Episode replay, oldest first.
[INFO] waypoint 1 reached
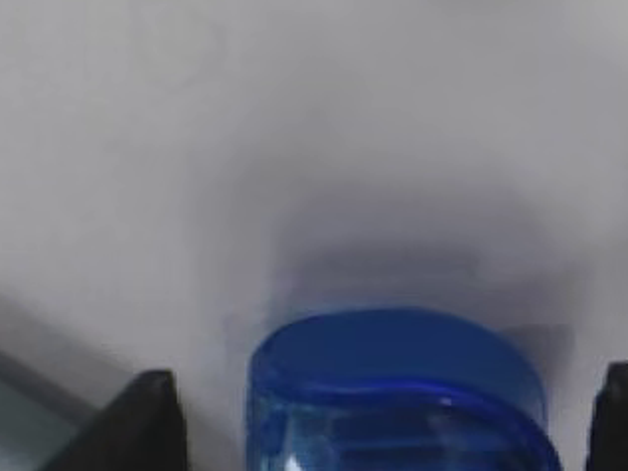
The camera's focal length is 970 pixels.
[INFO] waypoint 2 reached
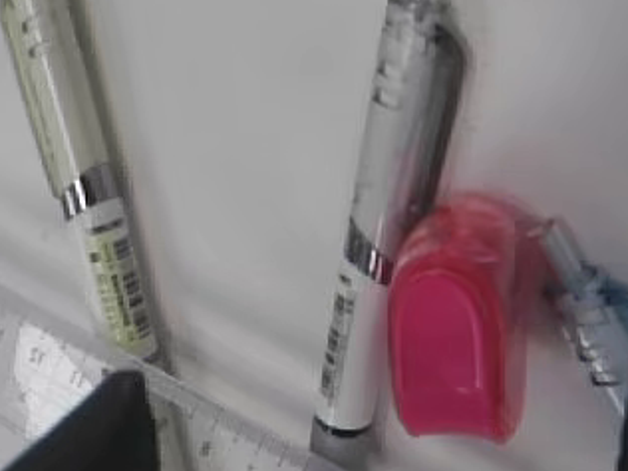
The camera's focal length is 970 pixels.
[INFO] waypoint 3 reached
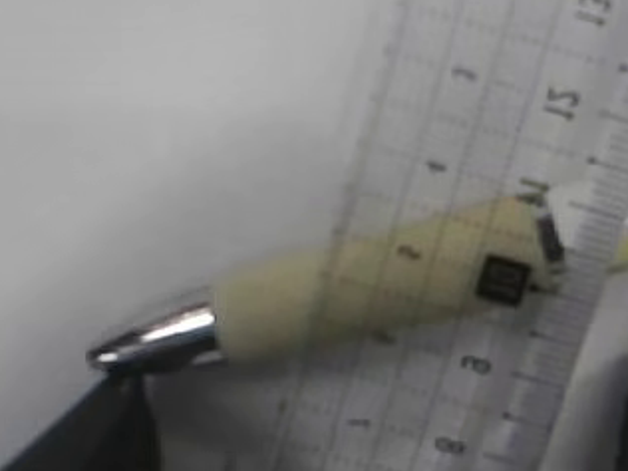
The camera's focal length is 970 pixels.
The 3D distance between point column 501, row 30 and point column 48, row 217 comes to 6 cm.
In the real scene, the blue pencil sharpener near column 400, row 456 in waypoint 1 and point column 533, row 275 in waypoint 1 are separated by 3 cm, point to point.
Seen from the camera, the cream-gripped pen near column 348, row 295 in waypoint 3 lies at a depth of 11 cm.
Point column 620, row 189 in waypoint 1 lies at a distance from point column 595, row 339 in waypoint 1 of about 2 cm.
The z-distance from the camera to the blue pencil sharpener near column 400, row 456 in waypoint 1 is 12 cm.
